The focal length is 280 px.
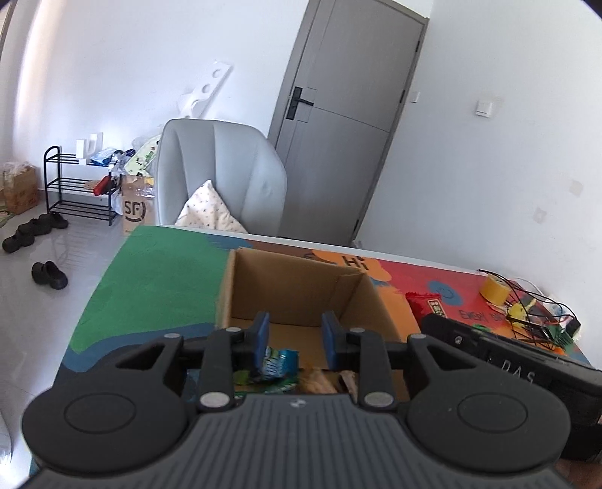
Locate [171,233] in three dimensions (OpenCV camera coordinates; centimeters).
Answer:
(-22.6, -3.3, 46.9)

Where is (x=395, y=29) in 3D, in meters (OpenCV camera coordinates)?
(0.708, -1.597, 1.447)

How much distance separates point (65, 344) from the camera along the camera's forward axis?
0.842m

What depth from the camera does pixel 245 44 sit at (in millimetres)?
1406

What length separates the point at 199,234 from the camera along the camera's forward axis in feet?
1.627

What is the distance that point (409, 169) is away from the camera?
5.434 feet

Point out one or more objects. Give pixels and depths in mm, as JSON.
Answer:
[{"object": "blue snack packet", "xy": [278, 361], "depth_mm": 256}, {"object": "cardboard box", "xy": [301, 286], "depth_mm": 318}]

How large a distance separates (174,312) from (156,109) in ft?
5.733

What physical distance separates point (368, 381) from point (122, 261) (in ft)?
1.336

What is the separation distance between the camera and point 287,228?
2163 mm

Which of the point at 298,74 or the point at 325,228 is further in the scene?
the point at 325,228

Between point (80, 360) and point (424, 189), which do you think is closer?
point (80, 360)

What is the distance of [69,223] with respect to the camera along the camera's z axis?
1522 millimetres

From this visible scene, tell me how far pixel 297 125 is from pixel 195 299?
5.525 feet

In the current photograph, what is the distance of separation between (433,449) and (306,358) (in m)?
0.279

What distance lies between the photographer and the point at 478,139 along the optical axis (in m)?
1.090

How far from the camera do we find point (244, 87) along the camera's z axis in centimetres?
156.2

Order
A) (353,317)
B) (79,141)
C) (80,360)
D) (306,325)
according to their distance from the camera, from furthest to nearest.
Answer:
(79,141) > (306,325) > (353,317) > (80,360)
